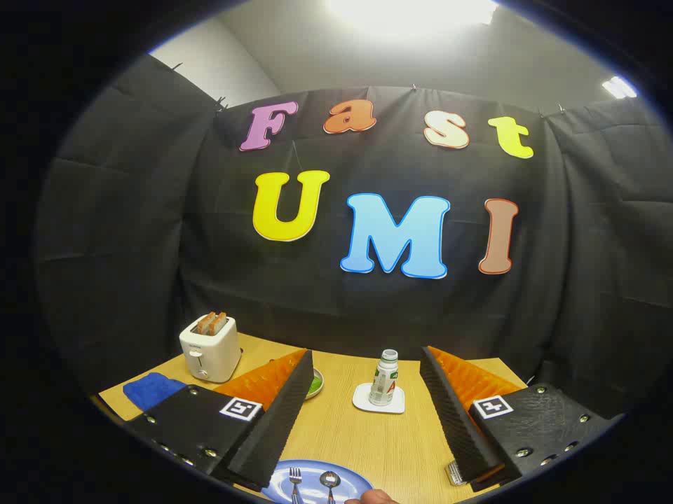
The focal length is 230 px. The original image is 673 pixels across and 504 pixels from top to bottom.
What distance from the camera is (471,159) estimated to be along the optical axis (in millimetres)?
677

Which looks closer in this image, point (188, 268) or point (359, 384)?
point (359, 384)

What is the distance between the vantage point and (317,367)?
0.678 m

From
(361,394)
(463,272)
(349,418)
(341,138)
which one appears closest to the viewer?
(349,418)

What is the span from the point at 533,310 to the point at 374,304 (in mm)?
616

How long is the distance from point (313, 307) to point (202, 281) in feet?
1.808

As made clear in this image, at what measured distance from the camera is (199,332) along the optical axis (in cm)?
51.6

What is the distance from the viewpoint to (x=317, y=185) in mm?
798

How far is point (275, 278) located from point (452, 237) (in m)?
0.642

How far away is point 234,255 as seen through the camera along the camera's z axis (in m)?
0.874

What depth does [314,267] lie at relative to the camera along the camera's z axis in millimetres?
793

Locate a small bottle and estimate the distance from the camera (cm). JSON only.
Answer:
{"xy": [383, 378], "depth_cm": 45.1}

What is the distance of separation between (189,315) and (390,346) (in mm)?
966

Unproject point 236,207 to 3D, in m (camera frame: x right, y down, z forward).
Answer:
(-0.420, -0.212, 0.881)

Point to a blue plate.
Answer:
[350, 481]

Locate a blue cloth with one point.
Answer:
(151, 390)

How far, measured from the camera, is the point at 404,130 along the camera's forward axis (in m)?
0.746

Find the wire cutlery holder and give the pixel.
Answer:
(454, 474)

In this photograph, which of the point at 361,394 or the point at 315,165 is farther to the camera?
the point at 315,165

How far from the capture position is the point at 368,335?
2.460ft

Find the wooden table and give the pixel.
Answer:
[364, 434]

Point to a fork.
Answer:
[296,479]

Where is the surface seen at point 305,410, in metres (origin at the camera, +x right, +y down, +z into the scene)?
(-0.098, 0.447, 0.438)
